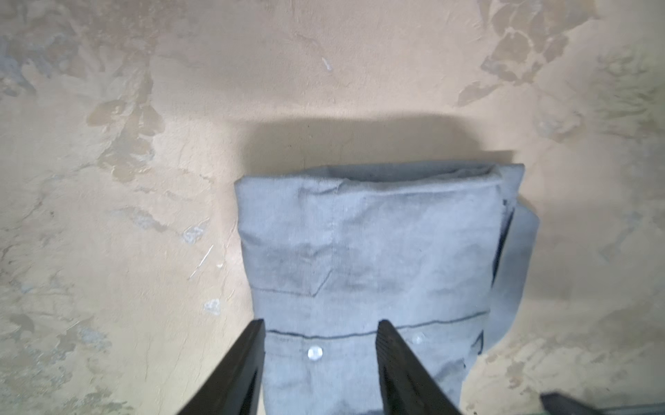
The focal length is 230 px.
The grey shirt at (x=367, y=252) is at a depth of 0.159 m.
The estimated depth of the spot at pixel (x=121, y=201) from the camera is 0.177 m.
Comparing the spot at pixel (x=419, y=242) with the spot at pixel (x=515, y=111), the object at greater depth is the spot at pixel (x=515, y=111).
